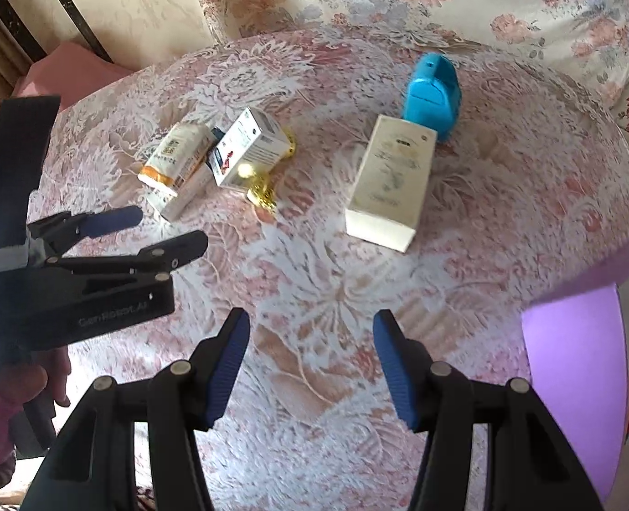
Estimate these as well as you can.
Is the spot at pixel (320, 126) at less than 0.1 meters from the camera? no
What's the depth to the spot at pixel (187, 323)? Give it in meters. Roughly 0.233 meters.
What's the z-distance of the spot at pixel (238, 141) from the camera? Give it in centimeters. 21.9 centimeters, roughly.
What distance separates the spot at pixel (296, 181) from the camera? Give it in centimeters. I'd say 25.7 centimeters.
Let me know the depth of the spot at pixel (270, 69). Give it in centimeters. 31.8 centimeters.
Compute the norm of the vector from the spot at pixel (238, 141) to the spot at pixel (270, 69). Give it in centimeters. Looks like 18.4 centimeters.
